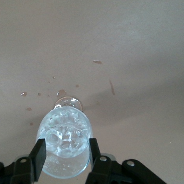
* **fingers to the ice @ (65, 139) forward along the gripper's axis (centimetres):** 0.8
